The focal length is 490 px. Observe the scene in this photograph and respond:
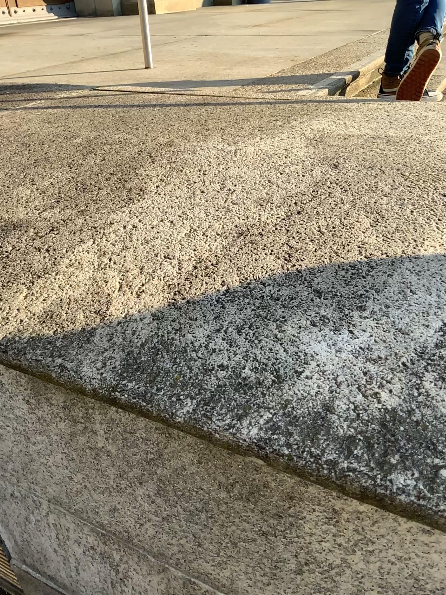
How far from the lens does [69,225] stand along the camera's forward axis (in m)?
0.82

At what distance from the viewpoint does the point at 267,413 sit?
454 millimetres

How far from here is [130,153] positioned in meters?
1.14

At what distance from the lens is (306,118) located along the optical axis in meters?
1.36

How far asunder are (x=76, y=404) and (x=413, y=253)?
550 mm

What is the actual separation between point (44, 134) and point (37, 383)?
31.0 inches

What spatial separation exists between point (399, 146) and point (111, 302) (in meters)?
0.77

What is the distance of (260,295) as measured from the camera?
612mm

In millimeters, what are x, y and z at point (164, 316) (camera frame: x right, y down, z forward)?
(-68, 30, 588)

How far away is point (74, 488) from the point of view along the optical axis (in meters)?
0.95

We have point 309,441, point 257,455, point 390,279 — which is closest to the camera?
point 309,441

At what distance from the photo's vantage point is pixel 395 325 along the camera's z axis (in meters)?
0.55

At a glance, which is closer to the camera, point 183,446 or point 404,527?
point 404,527

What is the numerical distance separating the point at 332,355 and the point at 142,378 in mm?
197

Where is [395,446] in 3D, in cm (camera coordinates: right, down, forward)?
(15, 13, 42)

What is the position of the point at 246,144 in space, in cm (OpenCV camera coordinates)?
(6, -34, 115)

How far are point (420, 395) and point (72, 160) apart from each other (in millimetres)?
933

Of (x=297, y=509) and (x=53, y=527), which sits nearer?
(x=297, y=509)

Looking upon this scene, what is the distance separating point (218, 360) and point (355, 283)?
0.21 m

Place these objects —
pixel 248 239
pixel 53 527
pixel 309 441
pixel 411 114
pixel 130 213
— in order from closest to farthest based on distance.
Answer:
pixel 309 441, pixel 248 239, pixel 130 213, pixel 53 527, pixel 411 114

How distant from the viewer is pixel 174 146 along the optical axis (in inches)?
45.9

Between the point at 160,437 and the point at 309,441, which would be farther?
the point at 160,437

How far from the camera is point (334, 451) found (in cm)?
42
